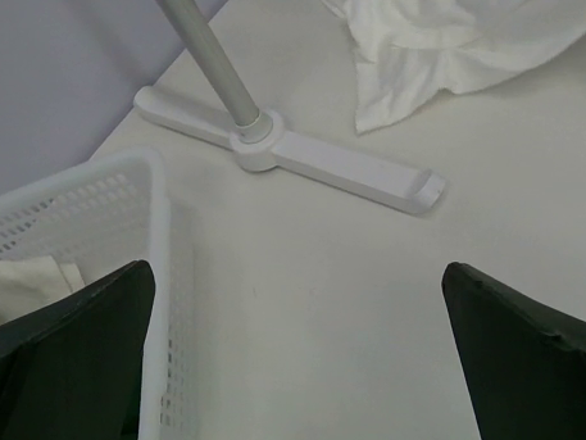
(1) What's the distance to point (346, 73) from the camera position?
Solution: ~493 millimetres
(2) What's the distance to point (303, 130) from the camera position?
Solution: ~481 millimetres
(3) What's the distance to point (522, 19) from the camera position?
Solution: ~436 millimetres
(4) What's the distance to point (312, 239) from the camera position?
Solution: ~422 millimetres
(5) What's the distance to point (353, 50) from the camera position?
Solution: ~502 millimetres
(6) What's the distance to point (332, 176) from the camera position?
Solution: ~421 millimetres
